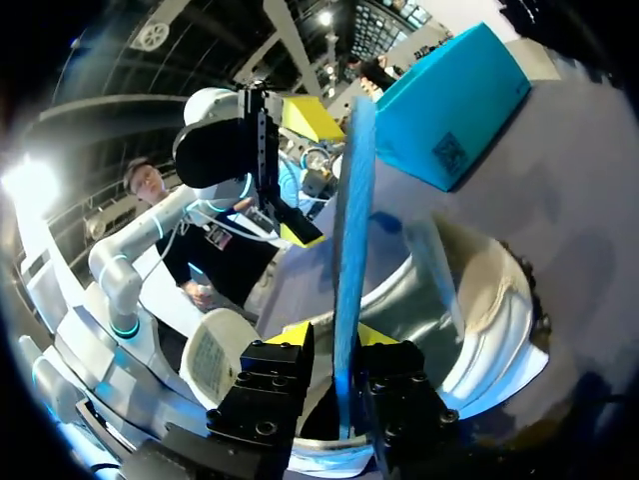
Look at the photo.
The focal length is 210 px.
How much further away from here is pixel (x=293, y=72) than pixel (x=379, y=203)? 4.670 m
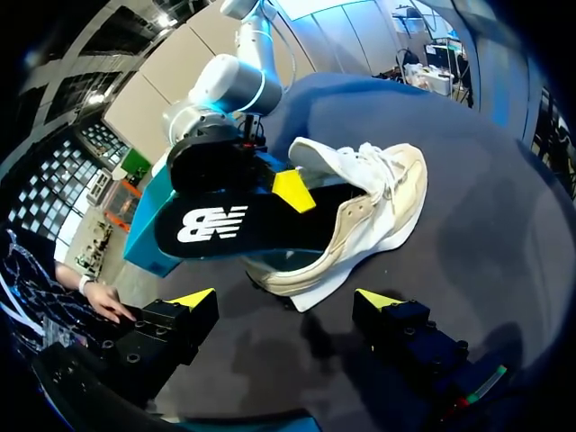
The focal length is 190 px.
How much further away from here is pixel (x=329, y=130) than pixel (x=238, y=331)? 0.159 m
